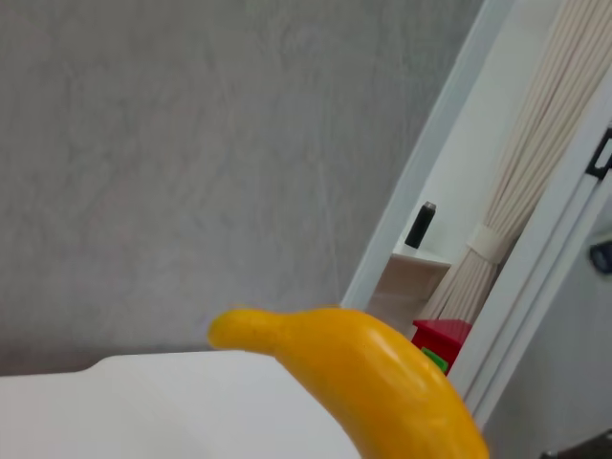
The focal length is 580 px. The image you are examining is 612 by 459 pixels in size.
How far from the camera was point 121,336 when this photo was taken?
57.6cm

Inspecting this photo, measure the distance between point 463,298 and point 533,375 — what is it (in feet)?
1.400

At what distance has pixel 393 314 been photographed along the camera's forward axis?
1907 mm

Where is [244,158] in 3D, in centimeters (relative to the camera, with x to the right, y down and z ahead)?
(-5.5, -7.4, 58.0)

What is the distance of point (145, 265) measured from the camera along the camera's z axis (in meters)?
0.559

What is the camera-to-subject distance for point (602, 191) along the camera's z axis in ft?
4.401

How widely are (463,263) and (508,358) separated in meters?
0.466

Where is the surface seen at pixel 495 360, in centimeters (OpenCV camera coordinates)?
(50.0, 32.7, 149.8)

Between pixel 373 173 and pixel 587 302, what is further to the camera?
pixel 587 302

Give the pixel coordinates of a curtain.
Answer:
[535,191]

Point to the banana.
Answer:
(373, 374)

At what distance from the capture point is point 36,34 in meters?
0.407

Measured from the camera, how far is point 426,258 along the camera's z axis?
74.25 inches

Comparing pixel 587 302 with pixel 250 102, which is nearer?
pixel 250 102

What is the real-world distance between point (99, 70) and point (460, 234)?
1637 mm

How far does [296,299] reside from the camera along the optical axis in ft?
2.476

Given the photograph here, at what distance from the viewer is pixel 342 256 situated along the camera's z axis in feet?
2.572

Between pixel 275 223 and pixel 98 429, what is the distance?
29.4 centimetres

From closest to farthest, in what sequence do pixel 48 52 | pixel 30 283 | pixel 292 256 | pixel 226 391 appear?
pixel 48 52 → pixel 30 283 → pixel 226 391 → pixel 292 256
